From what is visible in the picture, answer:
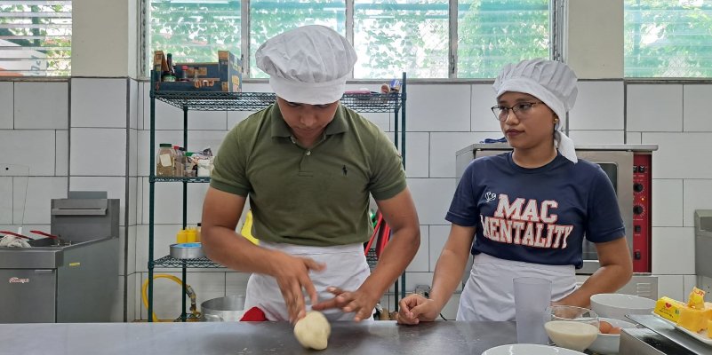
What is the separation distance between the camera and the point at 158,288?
2.87 m

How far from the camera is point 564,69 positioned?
139 centimetres

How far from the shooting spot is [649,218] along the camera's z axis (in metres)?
2.38

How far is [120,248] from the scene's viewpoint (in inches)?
110

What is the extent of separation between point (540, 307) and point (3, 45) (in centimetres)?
340

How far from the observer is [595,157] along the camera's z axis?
2.30 metres

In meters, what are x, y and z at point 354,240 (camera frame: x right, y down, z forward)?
(0.00, 0.17, 1.32)

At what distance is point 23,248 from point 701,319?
2.39 m

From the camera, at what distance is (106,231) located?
2.72 m

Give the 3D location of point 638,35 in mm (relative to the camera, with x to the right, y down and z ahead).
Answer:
(1726, -871, 2928)

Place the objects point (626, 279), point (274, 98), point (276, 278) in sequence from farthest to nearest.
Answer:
1. point (274, 98)
2. point (626, 279)
3. point (276, 278)

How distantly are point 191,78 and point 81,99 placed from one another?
778 mm

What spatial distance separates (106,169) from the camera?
9.15 feet

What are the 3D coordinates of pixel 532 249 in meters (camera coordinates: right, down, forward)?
(0.49, 0.20, 1.32)

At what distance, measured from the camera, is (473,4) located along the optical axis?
2979 millimetres

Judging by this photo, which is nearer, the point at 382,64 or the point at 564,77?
the point at 564,77

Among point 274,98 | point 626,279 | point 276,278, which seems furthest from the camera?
point 274,98

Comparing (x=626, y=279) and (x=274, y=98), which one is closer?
(x=626, y=279)

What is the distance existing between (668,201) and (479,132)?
1155mm

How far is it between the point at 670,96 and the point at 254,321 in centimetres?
280

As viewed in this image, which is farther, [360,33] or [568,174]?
[360,33]

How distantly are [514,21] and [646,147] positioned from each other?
1.14 meters

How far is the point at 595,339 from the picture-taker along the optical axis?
32.4 inches
